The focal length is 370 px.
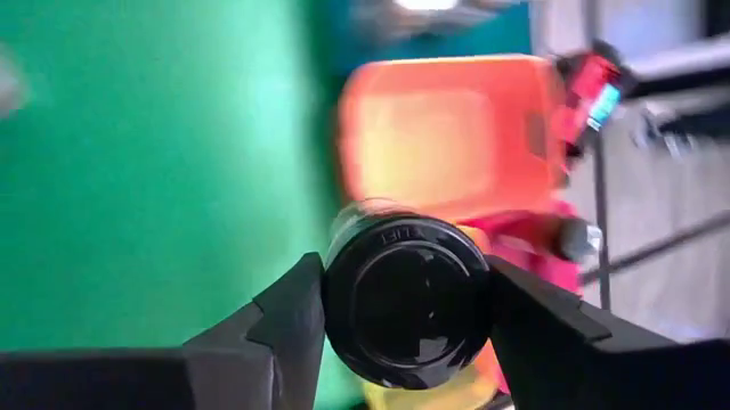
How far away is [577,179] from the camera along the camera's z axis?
1699 mm

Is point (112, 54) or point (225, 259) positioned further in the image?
point (225, 259)

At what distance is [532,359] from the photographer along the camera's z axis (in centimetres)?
7.5

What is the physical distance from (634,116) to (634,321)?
43.96 inches

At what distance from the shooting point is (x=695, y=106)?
2000 mm

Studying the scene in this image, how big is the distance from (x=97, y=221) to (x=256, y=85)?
0.527 feet

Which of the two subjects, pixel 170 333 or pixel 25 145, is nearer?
pixel 25 145

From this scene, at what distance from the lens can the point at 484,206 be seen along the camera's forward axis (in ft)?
1.190

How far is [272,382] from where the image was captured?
65 millimetres

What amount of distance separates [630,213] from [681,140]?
0.560 metres

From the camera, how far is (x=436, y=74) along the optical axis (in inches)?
12.71

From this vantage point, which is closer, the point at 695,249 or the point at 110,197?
the point at 110,197

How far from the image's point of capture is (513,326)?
82mm

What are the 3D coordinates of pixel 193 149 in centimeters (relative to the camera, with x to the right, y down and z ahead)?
(-14.3, -4.6, 29.7)

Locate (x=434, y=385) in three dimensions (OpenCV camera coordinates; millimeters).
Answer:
(16, 45, 93)

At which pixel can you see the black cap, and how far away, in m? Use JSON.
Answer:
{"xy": [341, 308], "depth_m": 0.091}

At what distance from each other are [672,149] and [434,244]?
8.288 ft

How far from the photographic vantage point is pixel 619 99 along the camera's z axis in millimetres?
1139

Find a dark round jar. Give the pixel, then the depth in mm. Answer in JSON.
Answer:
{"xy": [407, 306], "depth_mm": 91}
